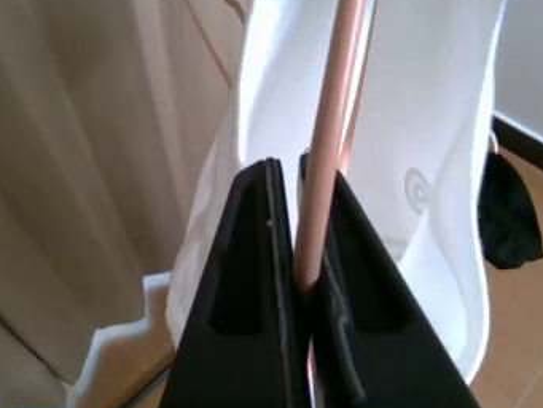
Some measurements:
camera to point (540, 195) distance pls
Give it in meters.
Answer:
Roughly 1.61 meters.
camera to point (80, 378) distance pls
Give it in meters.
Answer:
Roughly 1.25 meters.
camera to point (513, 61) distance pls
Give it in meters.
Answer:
Roughly 1.52 meters.
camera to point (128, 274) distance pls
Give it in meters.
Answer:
Roughly 1.20 meters.
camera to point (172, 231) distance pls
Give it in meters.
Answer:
Roughly 1.21 meters.
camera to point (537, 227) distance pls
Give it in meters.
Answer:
Roughly 1.14 meters.
